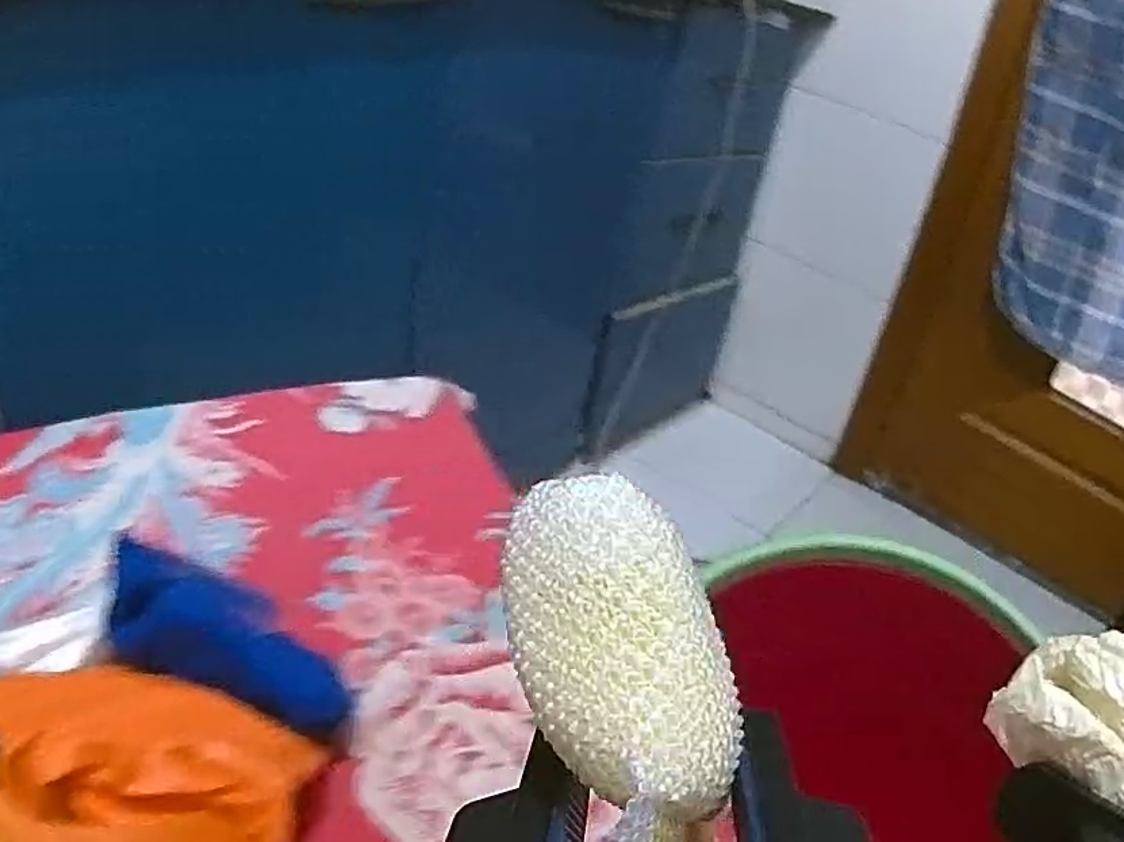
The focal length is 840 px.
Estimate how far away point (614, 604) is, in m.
0.099
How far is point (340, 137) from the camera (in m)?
0.652
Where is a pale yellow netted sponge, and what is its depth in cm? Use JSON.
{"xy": [618, 654], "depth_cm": 9.8}
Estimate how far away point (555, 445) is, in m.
1.262
